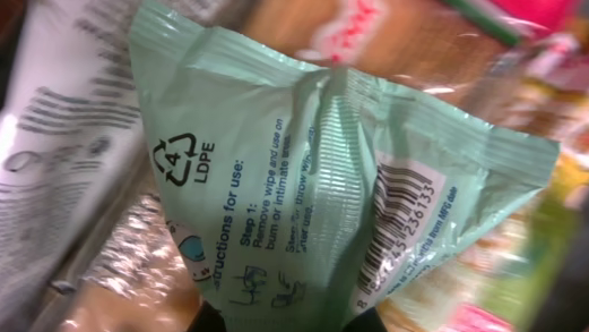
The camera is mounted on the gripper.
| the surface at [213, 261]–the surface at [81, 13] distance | 2 inches |
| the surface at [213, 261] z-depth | 3 inches |
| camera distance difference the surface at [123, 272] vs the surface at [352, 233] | 1 inch |
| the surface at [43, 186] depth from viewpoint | 4 inches |
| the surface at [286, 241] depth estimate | 3 inches |
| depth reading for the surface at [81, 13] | 3 inches |
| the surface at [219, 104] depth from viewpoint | 3 inches |
